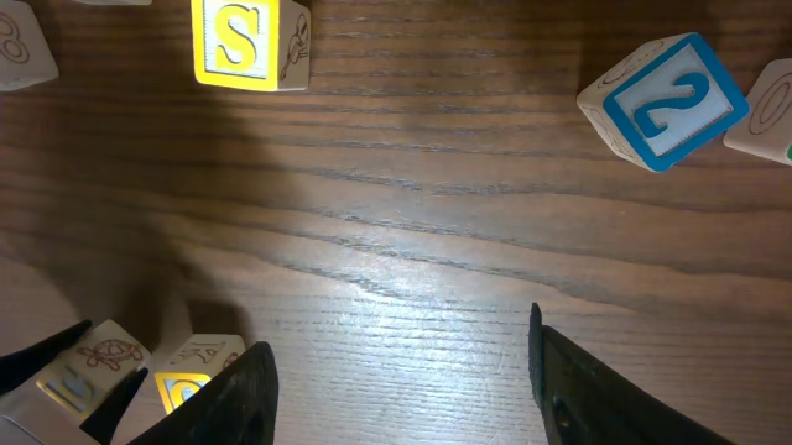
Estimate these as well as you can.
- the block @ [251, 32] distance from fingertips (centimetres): 10.9
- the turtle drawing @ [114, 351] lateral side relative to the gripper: left
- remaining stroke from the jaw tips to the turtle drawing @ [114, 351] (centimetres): 8.6
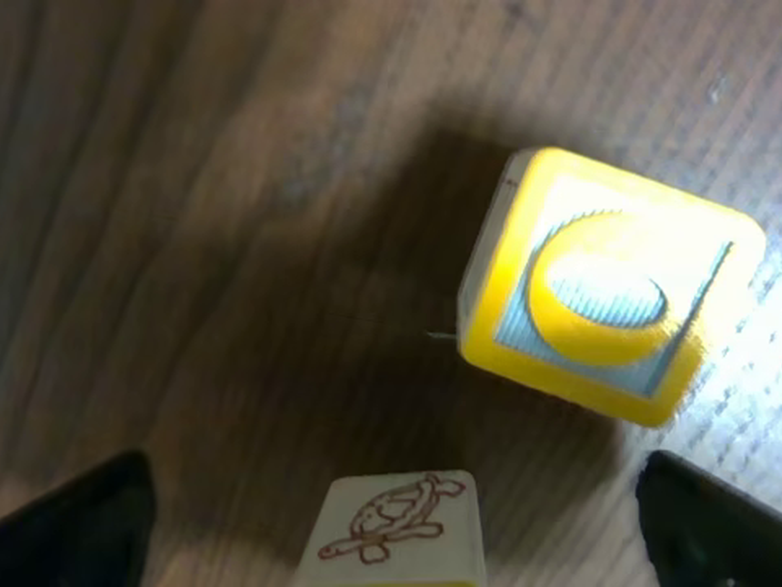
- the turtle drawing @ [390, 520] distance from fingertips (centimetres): 0.7
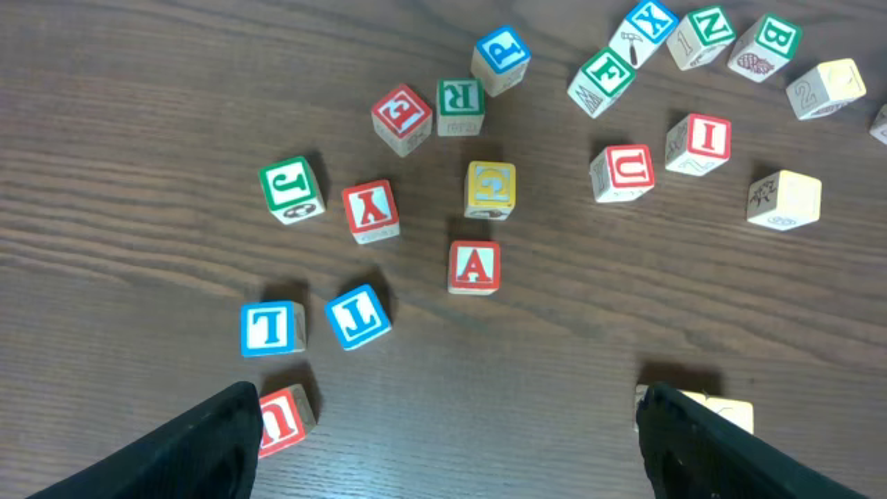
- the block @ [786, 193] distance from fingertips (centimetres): 31.7
